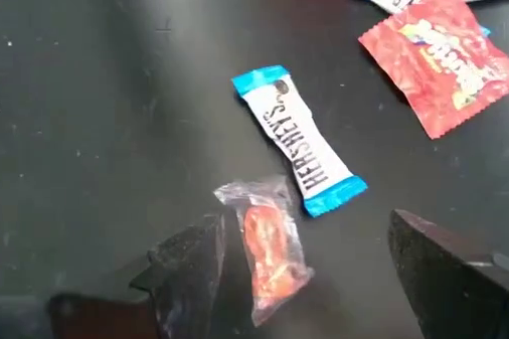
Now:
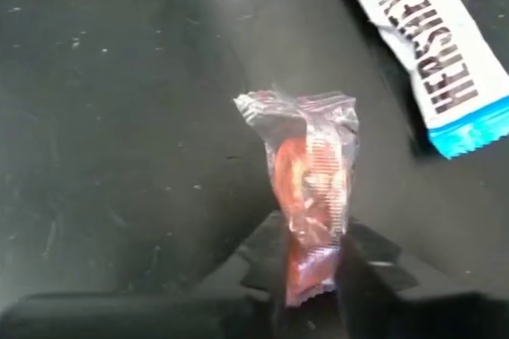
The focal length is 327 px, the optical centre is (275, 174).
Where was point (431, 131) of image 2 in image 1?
[305, 200]
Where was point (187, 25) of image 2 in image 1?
[158, 138]
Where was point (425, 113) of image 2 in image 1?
[301, 189]
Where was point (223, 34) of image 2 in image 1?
[180, 143]
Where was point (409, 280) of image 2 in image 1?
on the gripper
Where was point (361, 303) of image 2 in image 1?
on the gripper
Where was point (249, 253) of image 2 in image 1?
on the gripper
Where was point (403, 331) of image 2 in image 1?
on the gripper
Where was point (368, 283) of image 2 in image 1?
on the gripper
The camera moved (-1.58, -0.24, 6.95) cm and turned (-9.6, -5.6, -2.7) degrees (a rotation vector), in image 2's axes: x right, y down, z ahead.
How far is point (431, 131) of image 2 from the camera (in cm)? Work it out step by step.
Match in image 1: (305, 200)
Lens distortion: small
Without the rotation = (305, 200) rotated by (9.6, 5.6, 2.7) degrees = (338, 147)
Shift in x = 338 − 431 = -93 px
Pixels from centre = 338 − 275 = 63 px
Depth = (focal length × move right − pixels from centre × move ahead) / shift = (327 × (-1.58) − 63 × 6.95) / (-93) = (-516.66 − 437.85) / (-93) = -954.51 / (-93) = 10.3 cm
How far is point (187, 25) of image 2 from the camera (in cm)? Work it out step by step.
Match in image 1: (158, 138)
Lens distortion: small
Without the rotation = (158, 138) rotated by (9.6, 5.6, 2.7) degrees = (193, 78)
Shift in y = 78 − 25 = 53 px
Pixels from centre = 78 − 174 = -96 px
Depth = (focal length × move down − pixels from centre × move ahead) / shift = (327 × (-0.24) − (-96) × 6.95) / 53 = (-78.48 − (-667.2)) / 53 = 588.72 / 53 = 11.1 cm
